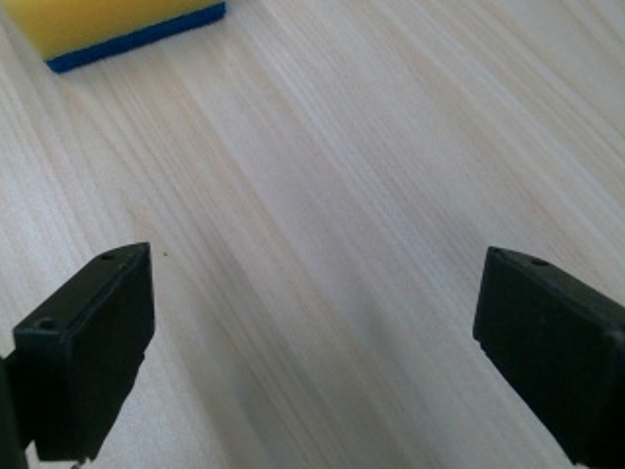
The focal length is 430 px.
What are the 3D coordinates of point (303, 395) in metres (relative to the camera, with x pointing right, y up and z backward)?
(-0.003, -0.050, -0.131)

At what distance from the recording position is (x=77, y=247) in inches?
5.31

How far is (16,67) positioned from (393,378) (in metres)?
0.17

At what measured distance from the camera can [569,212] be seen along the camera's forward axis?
0.501 ft

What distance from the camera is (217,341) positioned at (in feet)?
0.43

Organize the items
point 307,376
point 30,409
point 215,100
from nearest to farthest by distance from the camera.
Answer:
point 30,409 → point 307,376 → point 215,100

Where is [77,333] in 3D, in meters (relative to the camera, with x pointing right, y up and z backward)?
(-0.035, -0.015, -0.060)

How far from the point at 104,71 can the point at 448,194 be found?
0.13 metres

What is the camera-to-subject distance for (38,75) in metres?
0.15

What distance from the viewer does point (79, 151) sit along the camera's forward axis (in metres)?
0.14

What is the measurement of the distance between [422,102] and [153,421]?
14.1 cm

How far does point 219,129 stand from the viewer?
0.492 ft

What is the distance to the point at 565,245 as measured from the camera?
5.89 inches

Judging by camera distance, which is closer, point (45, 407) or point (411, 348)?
point (45, 407)

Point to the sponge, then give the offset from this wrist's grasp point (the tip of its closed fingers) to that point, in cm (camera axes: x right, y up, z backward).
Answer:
(106, 26), offset (-6.8, 7.7, -2.5)

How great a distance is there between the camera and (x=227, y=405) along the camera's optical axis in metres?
0.13

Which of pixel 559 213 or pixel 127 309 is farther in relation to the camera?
pixel 559 213

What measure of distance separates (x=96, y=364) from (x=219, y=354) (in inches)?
2.65
